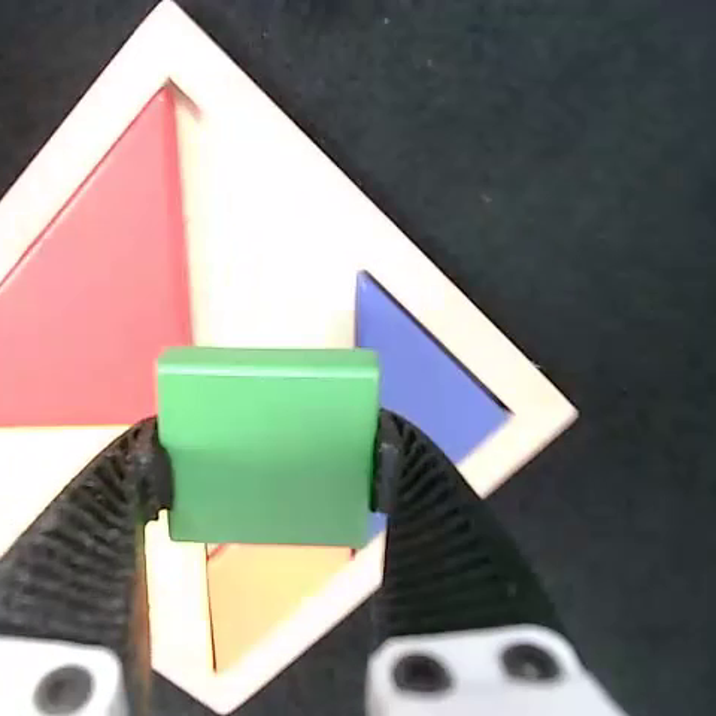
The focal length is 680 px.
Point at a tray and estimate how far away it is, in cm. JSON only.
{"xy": [270, 237], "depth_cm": 15.0}
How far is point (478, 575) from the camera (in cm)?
9.1
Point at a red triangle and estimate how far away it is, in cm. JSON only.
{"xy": [70, 319], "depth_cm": 15.3}
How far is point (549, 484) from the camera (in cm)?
17.4
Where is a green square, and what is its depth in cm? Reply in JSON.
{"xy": [267, 431], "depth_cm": 12.2}
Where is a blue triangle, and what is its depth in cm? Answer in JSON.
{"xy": [422, 366], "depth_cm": 16.0}
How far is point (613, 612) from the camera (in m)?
0.189
